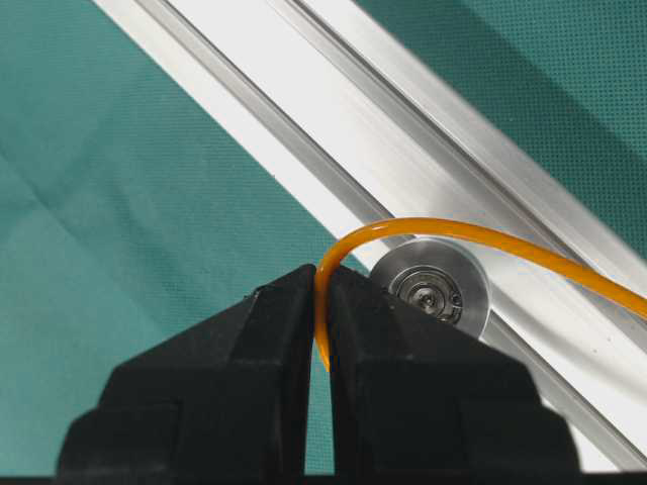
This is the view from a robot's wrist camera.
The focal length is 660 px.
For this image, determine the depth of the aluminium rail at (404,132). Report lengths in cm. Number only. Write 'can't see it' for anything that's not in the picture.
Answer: 20.6
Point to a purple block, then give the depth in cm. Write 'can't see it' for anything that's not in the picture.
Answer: can't see it
